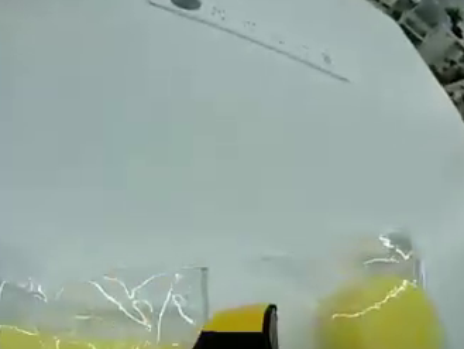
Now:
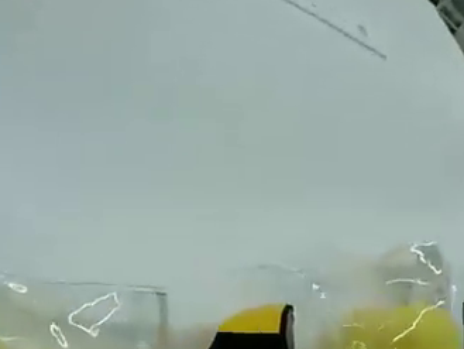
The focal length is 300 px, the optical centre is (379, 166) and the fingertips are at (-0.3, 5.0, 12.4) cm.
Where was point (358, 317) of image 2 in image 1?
[341, 291]
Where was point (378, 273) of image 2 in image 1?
[356, 256]
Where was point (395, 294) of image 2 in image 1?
[373, 272]
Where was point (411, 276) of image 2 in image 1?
[385, 256]
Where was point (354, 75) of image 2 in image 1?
[324, 102]
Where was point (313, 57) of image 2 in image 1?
[287, 90]
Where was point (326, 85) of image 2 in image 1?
[300, 113]
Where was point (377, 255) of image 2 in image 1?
[353, 242]
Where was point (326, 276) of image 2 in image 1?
[311, 260]
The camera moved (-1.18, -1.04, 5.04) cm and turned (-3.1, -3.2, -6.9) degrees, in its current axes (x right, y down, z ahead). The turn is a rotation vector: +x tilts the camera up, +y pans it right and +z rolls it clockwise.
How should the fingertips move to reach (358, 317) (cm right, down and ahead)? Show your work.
Same point in image 1: (341, 291)
Lens distortion: too large to triangulate
Estimated depth ≈ 15.6 cm
Right of the camera ≈ -1.2 cm
Down from the camera ≈ 8.6 cm
From the fingertips = (right, down, depth) - fingertips = (-1.2, 8.6, 15.6) - (-0.3, 5.0, 12.4) = (-0.9, 3.6, 3.2) cm
Between the fingers? no
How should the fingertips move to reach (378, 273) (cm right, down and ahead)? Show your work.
Same point in image 1: (356, 256)
Lens distortion: small
With the camera's turn undone = (356, 256) rotated by (3.1, 3.2, 6.9) degrees = (363, 236)
Parallax in y = 236 - 273 = -37 px
Pixels from centre = 236 - 166 = 70 px
Depth = (focal length × move down - pixels from centre × move ahead) / parallax = (300 × (-1.04) - 70 × 5.04) / (-37) = (-312 - 352.8) / (-37) = -664.8 / (-37) = 18.0 cm
Right of the camera ≈ -0.1 cm
Down from the camera ≈ 6.7 cm
From the fingertips = (right, down, depth) - fingertips = (-0.1, 6.7, 18.0) - (-0.3, 5.0, 12.4) = (0.2, 1.7, 5.6) cm
Between the fingers? no
